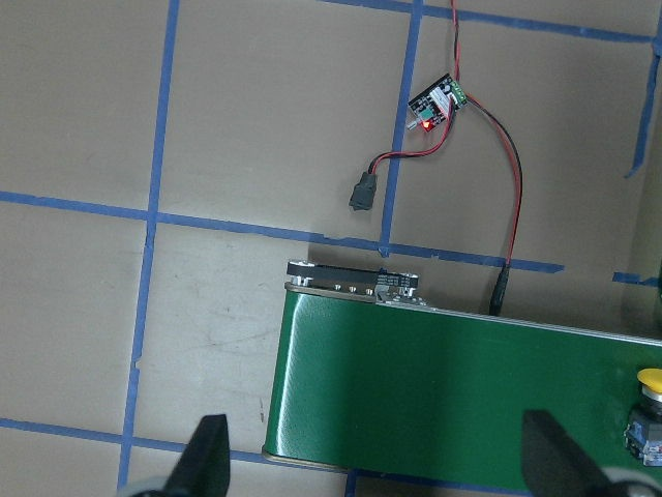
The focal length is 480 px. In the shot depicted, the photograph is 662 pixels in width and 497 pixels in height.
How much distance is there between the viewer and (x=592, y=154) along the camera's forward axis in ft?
1.59

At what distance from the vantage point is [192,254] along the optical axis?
0.49 metres

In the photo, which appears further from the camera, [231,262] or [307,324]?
[231,262]

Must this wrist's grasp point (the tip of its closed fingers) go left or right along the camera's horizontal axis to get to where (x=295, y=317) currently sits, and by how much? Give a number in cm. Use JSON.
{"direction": "left", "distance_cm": 4.6}

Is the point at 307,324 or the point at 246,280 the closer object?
the point at 307,324

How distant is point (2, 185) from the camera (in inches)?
19.24

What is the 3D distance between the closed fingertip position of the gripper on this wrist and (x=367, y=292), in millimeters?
270

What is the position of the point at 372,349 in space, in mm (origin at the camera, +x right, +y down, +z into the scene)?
(34, 87, 423)

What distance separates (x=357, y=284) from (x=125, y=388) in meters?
0.27

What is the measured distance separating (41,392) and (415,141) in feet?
1.53

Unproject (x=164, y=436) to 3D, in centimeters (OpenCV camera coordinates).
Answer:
(-17.8, 19.6, 50.5)

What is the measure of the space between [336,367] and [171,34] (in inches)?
14.27

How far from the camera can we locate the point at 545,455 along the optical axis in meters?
0.13

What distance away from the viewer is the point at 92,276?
1.622 feet

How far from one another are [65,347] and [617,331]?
0.57m

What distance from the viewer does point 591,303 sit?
493 millimetres

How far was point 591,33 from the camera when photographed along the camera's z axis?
0.48 m

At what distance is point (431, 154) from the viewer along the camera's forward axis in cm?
48.4

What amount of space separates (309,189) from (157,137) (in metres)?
0.16

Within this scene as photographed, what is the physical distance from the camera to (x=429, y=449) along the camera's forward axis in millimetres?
428

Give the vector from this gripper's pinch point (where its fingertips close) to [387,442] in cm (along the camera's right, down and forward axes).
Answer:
(3.5, 11.3, 26.7)

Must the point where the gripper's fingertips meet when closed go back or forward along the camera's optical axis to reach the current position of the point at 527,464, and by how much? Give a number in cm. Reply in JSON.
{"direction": "back", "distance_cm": 1.8}

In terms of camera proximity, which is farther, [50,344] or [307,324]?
[50,344]

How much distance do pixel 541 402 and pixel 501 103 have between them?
0.29 metres

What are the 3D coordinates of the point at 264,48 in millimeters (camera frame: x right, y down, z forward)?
(-69, -202, 478)
